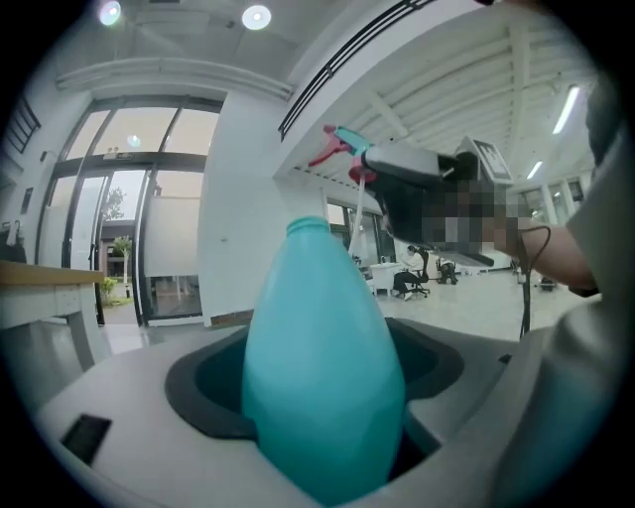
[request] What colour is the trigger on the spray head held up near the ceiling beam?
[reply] The trigger is pinkish red.
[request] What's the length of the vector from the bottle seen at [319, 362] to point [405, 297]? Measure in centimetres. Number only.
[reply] 344.7
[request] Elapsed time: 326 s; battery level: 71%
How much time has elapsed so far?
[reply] The elapsed time is 326 s.
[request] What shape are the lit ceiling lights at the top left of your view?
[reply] Round
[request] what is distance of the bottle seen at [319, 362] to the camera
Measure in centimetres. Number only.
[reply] 5.2
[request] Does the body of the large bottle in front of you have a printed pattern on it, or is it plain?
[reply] The bottle's body is plain, with no printed pattern.
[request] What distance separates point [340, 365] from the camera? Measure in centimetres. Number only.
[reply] 5.1
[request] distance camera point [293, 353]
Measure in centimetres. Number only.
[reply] 5.6
